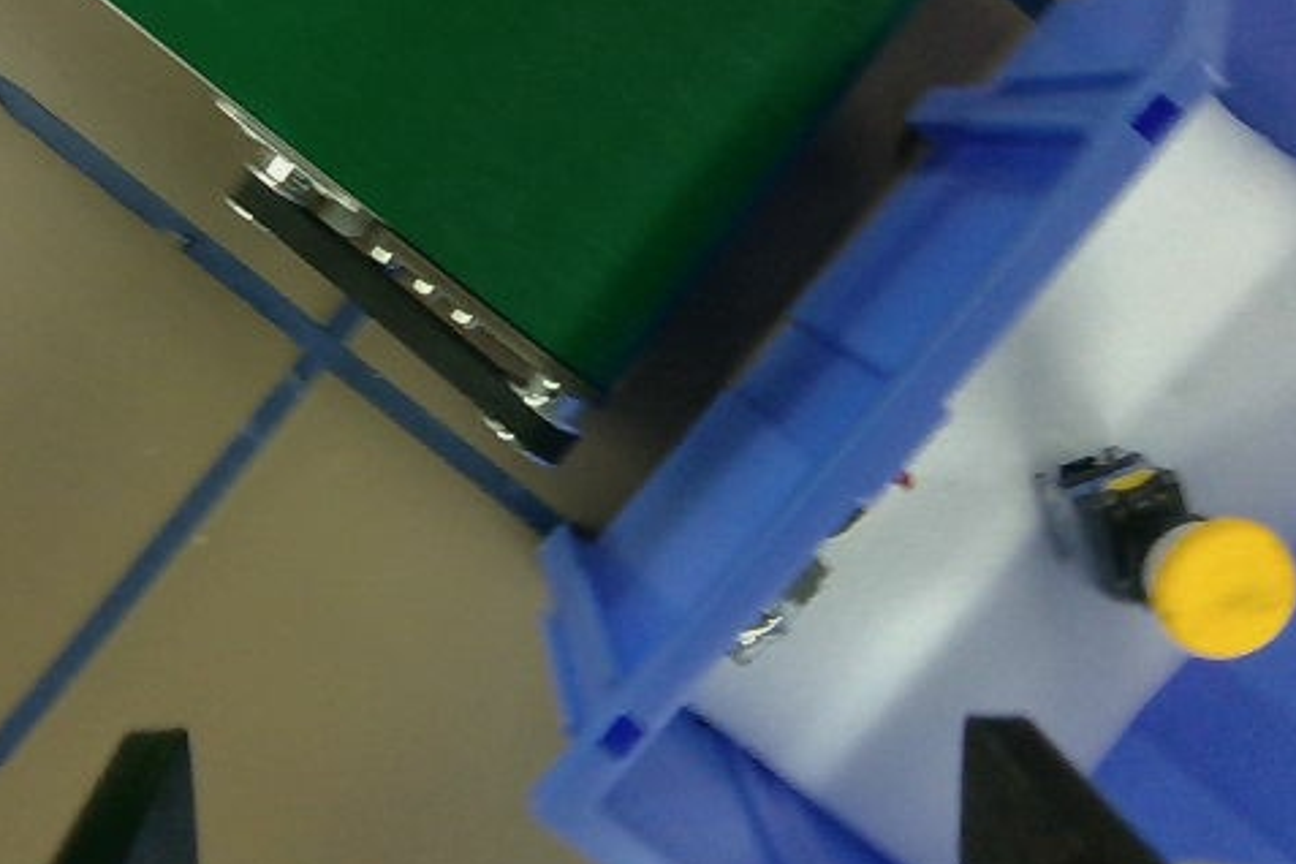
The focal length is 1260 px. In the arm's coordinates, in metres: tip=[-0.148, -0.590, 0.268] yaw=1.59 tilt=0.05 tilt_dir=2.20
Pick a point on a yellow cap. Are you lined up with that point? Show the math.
Yellow cap: at (1221, 577)
Where the gripper would land: (491, 433)
Offset right in the image ≈ 0.211 m
Offset up in the image ≈ -0.047 m
Image right, in the arm's axes = (cos(yaw), sin(yaw)) = (cos(1.59), sin(1.59)) = (-0.019, 1.000)
Image up, in the arm's axes = (-sin(yaw), cos(yaw)) = (-1.000, -0.019)
Move = offset right × image right + offset up × image up = 0.211 × (-0.019, 1.000) + (-0.047) × (-1.000, -0.019) = (0.043, 0.212) m
Target = tip + move = (-0.148, -0.590) + (0.043, 0.212) = (-0.105, -0.378) m
Distance to move = √(0.043² + 0.212²) = 0.216 m
Lined up (within 0.02 m)? 0.216 ≥ 0.02, so no
